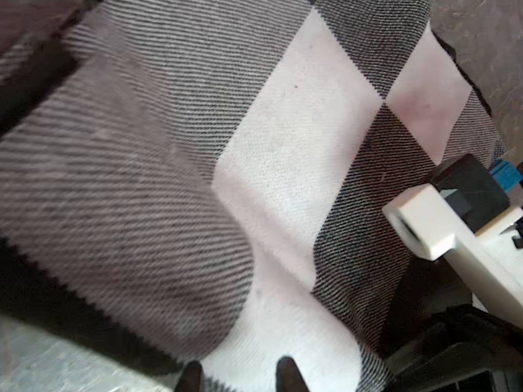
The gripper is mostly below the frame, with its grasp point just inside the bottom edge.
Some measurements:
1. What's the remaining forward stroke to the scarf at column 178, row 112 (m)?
About 0.094 m
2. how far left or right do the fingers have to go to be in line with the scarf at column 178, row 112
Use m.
0.029 m left
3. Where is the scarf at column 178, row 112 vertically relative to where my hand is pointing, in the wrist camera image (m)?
0.041 m up
